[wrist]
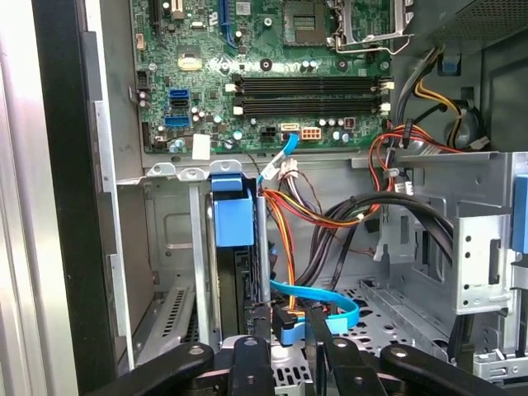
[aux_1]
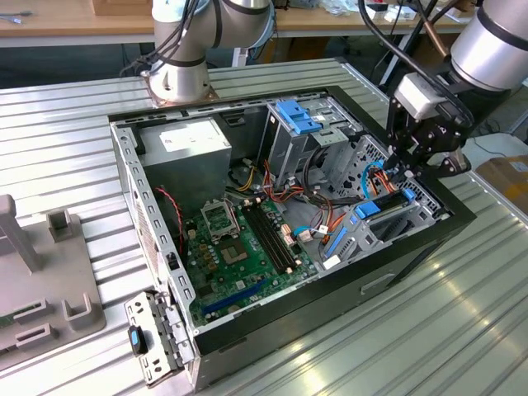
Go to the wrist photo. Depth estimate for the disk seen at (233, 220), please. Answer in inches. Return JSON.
{"answer_in": 7.3}
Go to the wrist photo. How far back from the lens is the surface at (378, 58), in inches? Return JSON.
{"answer_in": 12.9}
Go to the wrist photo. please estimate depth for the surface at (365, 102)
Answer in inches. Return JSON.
{"answer_in": 12.9}
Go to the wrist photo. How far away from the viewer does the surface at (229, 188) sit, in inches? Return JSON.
{"answer_in": 7.0}
